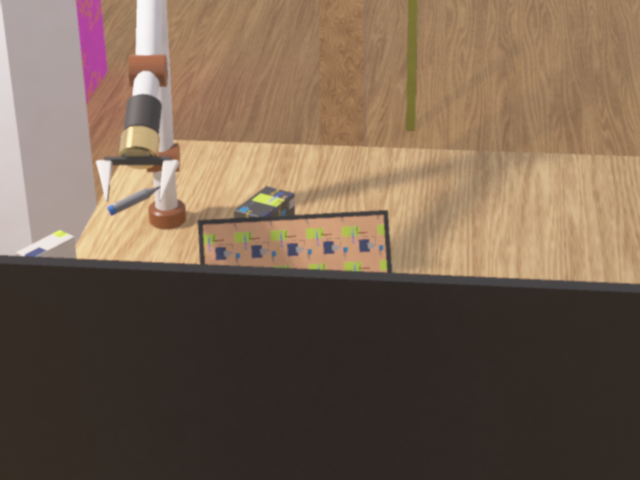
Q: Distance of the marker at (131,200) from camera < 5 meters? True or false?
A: true
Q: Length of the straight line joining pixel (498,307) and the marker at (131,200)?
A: approximately 0.81 meters
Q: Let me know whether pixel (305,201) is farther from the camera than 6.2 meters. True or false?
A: false
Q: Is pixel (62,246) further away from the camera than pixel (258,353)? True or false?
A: true
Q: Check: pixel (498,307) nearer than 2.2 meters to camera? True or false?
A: true
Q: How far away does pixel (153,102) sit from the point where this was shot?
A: approximately 2.35 meters
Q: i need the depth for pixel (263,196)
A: approximately 2.70 meters
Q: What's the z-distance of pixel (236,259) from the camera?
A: approximately 2.39 meters
